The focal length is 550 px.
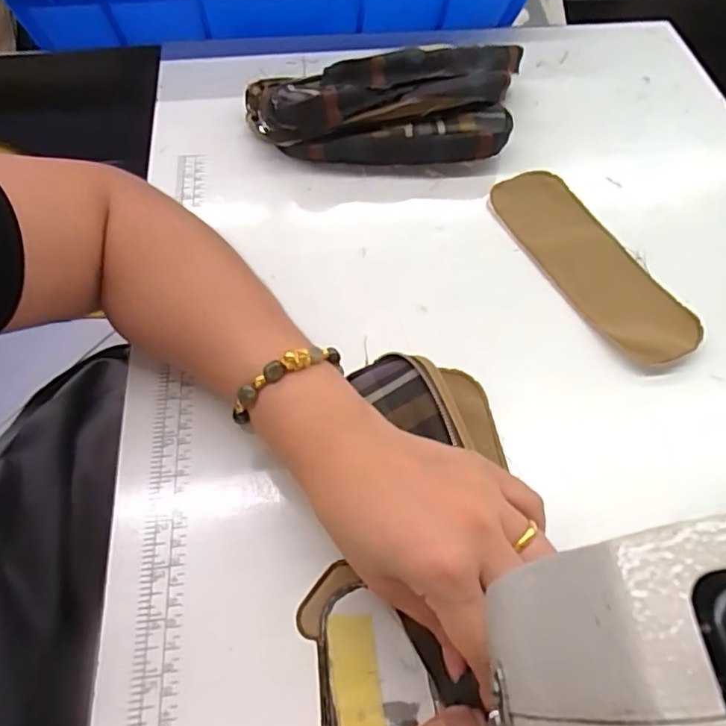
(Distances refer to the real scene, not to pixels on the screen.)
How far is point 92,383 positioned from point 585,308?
420mm

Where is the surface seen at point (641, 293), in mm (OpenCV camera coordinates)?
(203, -51, 408)

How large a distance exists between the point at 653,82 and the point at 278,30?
36.7cm

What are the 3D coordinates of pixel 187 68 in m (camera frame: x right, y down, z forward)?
(-0.168, -0.281, 0.512)

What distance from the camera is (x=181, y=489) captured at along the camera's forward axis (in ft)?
1.06

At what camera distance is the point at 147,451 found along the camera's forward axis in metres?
0.34

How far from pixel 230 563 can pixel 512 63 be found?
450 mm

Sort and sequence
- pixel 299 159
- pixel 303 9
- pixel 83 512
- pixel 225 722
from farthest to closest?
pixel 303 9, pixel 299 159, pixel 83 512, pixel 225 722

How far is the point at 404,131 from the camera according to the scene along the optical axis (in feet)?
1.43

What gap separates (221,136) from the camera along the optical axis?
0.47 metres

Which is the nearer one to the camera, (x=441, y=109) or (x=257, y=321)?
(x=257, y=321)

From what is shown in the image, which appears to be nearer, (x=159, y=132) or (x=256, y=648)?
(x=256, y=648)

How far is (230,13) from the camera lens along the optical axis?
51.3 centimetres

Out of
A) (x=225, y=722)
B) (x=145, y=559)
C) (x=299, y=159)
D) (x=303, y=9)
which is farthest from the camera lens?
(x=303, y=9)

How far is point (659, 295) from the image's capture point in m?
0.41

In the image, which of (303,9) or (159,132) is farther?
(303,9)

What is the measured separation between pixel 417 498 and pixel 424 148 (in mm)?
301

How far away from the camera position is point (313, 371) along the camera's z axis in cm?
29.7

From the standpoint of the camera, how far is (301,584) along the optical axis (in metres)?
0.30

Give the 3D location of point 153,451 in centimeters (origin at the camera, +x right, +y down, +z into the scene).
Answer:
(-12.8, 5.3, 33.5)

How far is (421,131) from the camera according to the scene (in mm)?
436

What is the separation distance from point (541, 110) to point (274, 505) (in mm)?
415

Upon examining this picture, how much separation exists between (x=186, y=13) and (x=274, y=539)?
0.49m
